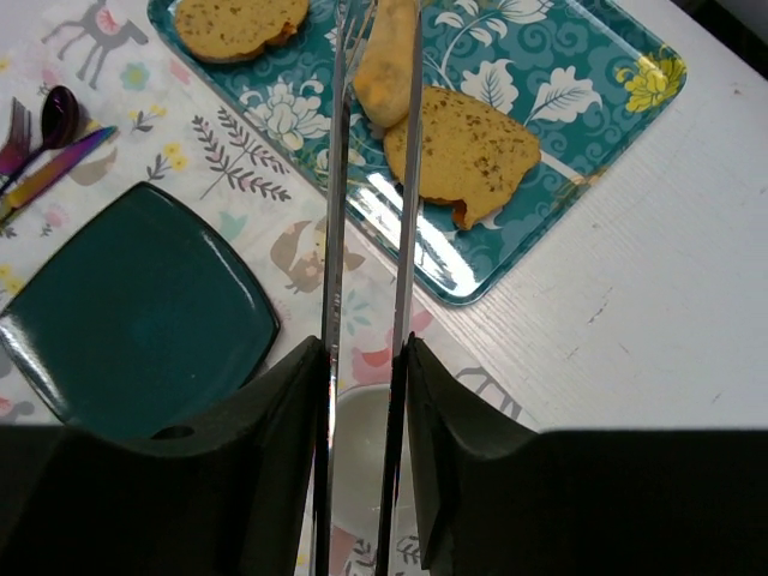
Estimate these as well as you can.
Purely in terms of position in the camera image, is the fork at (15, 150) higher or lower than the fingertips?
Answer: The fork at (15, 150) is higher in the camera image.
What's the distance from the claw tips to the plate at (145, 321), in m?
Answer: About 0.285m straight-line.
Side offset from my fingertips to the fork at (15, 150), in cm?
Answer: From here, 31.8cm left.
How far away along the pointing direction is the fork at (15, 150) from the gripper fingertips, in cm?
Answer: Close to 27.0cm.
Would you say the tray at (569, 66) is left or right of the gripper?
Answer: Confirmed: right.
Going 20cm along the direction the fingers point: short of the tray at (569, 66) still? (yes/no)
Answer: yes
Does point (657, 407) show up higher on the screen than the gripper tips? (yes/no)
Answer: No.
